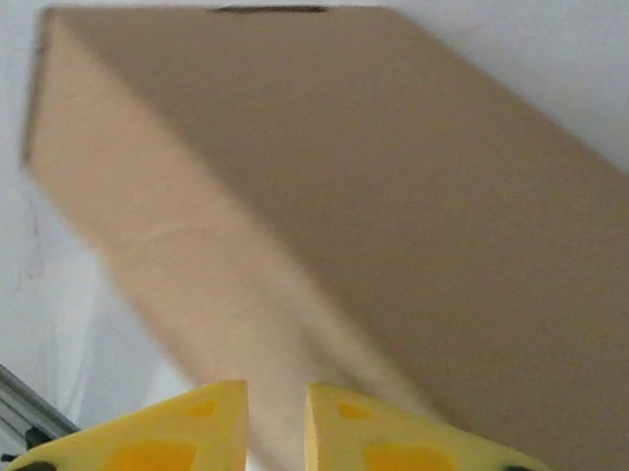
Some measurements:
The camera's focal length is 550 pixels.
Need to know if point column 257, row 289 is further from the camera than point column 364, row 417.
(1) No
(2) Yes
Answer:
2
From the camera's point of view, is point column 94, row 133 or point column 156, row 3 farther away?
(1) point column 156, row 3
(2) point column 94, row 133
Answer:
1
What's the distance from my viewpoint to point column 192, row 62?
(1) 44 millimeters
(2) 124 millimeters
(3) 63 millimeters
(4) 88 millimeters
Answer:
2
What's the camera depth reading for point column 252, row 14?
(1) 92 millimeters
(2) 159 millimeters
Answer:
2
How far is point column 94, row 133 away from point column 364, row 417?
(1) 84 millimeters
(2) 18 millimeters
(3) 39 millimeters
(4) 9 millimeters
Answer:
1
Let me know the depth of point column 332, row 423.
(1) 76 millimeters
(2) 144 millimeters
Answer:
1
